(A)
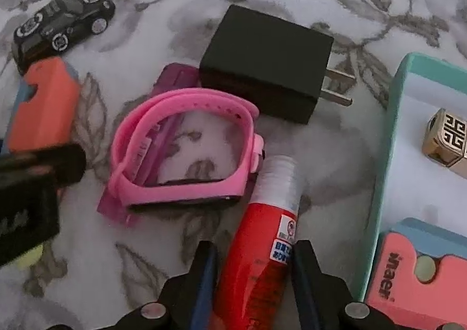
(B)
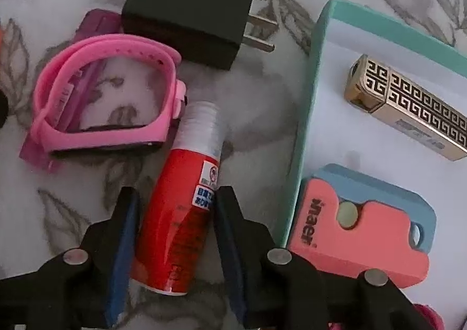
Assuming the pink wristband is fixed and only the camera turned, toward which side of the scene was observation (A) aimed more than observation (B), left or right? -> Left
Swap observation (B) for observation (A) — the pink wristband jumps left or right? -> Right
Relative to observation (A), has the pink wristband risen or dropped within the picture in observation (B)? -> Risen
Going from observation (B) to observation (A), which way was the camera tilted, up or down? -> Up
